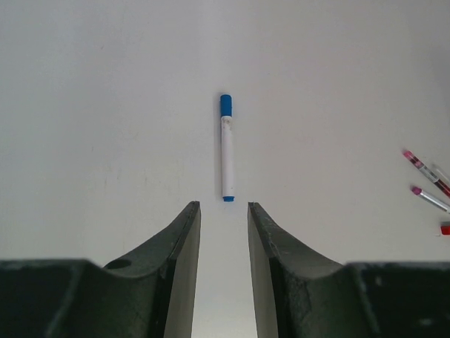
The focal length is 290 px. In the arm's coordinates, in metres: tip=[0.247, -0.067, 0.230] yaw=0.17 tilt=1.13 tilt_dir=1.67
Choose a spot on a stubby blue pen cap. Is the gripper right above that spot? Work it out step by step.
Stubby blue pen cap: at (226, 99)
Where the gripper would land: (198, 230)
Gap right in the image ≈ 0.034 m
Gap up in the image ≈ 0.173 m
Image right, in the arm's axes = (cos(yaw), sin(yaw)) = (cos(0.17), sin(0.17)) = (0.986, 0.169)
Image up, in the arm's axes = (-sin(yaw), cos(yaw)) = (-0.169, 0.986)
Move = gap right × image right + gap up × image up = 0.034 × (0.986, 0.169) + 0.173 × (-0.169, 0.986) = (0.004, 0.176) m
Target = tip + move = (0.247, -0.067) + (0.004, 0.176) = (0.251, 0.109) m
Length of the move = √(0.004² + 0.176²) = 0.176 m
Lined up (within 0.02 m)? 0.176 ≥ 0.02, so no
